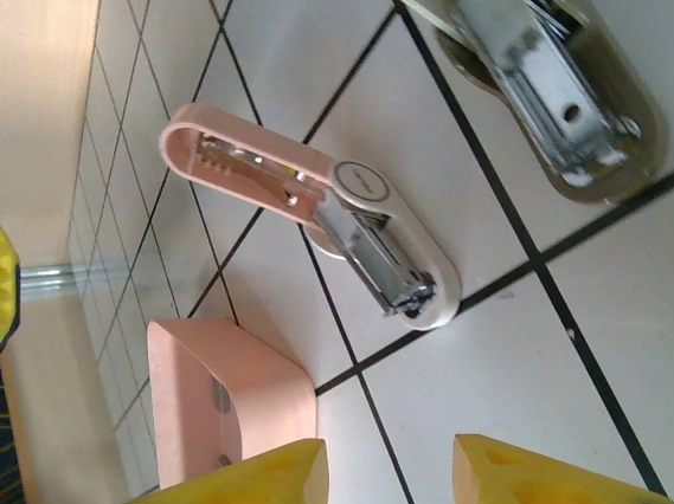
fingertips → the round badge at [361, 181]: 4 inches
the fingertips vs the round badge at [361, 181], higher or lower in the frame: lower
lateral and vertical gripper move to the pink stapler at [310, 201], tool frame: left 1 inch, up 1 inch
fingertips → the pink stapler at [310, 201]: 4 inches
